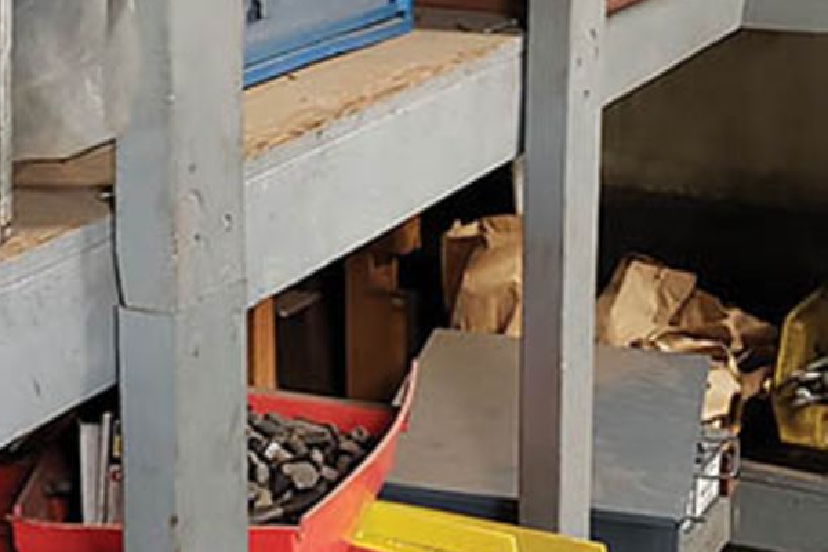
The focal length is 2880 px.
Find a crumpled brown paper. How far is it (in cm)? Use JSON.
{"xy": [689, 331], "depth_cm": 343.0}
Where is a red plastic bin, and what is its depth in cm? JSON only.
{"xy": [269, 545], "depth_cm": 215.5}
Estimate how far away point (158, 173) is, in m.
1.900
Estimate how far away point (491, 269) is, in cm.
305.6
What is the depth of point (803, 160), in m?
3.819
